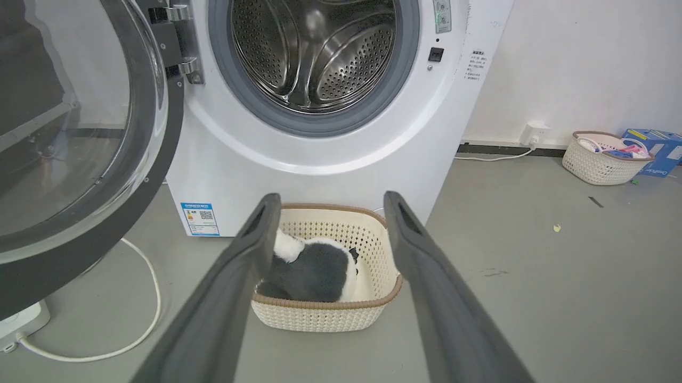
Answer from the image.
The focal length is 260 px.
the basket seen at x=320, y=318 camera depth ... 459 mm.
pixel x=162, y=13 depth from viewpoint ... 354 mm.
farther of pixel x=118, y=201 and pixel x=72, y=331 ... Pixel x=72, y=331.
camera-to-pixel x=341, y=33 distance ... 736 mm.
pixel x=294, y=148 range from camera ... 539 mm.
pixel x=626, y=147 vs pixel x=227, y=24 depth delta ... 659 mm.
range pixel x=118, y=201 to the basket seen at x=320, y=318 ... 351 mm.
